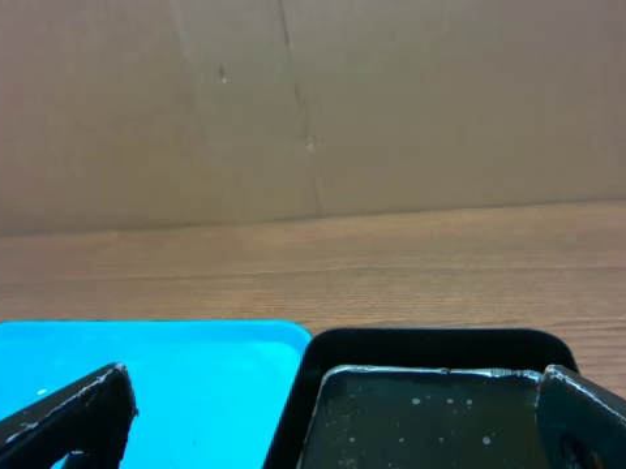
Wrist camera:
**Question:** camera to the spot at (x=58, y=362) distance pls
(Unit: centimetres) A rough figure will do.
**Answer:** Approx. 43cm.

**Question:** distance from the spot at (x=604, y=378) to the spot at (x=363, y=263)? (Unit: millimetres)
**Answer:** Approx. 272mm.

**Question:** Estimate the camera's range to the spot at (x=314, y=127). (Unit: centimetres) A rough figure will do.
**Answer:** Approx. 59cm.

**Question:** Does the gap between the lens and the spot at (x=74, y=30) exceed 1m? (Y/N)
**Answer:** N.

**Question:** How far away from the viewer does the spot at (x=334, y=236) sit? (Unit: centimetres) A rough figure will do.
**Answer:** Approx. 59cm.

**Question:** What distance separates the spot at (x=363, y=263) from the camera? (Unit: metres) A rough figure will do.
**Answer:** Approx. 0.51m.

